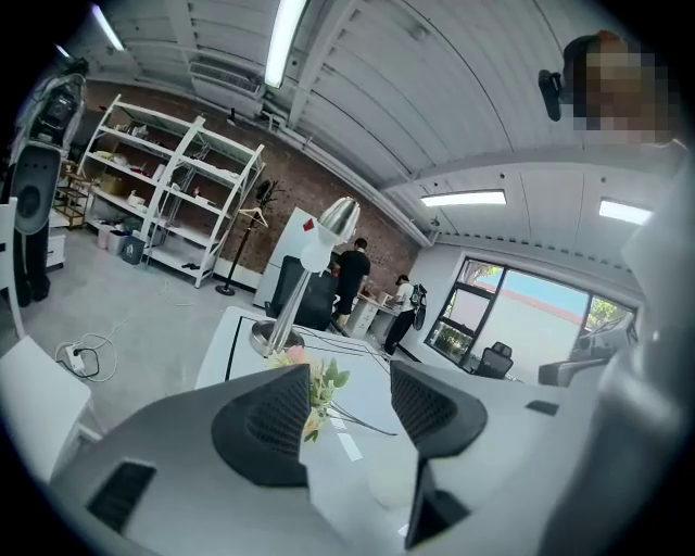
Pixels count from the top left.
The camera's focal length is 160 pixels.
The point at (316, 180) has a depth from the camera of 2.55 meters.
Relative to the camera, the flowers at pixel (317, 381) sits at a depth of 0.22 meters.
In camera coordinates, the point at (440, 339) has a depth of 3.04 meters.
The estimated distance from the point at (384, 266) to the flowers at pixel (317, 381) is 3.59 meters.
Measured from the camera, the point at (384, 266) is 3.68 meters away.
